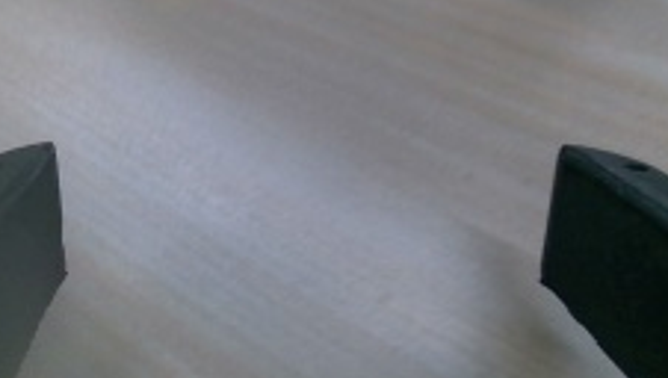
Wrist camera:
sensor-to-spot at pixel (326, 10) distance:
14 cm.
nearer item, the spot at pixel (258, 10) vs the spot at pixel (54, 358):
The spot at pixel (54, 358).
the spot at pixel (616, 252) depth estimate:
9 cm.
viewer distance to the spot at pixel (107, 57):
14 cm.
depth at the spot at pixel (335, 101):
13 cm.
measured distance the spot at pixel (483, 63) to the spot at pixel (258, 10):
5 cm.
